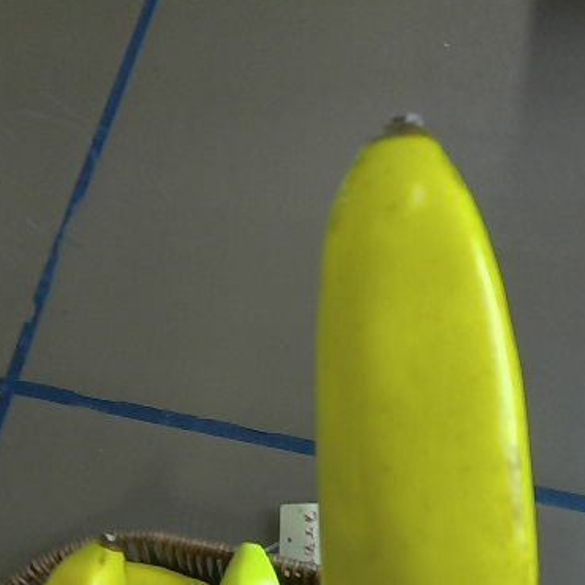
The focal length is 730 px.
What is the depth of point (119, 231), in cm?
51.9
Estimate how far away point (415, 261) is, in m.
0.114
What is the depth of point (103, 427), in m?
0.478
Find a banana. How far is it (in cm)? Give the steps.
Location: (422, 448)
Opposite edges: (317, 436), (525, 426)
Apparent size = sqrt((525 - 317)^2 + (436 - 426)^2) = 208 px
True size: about 3.3 cm
Distance from the camera = focal length * true size / apparent size = 730 * 3.3 / 208 = 11.6 cm
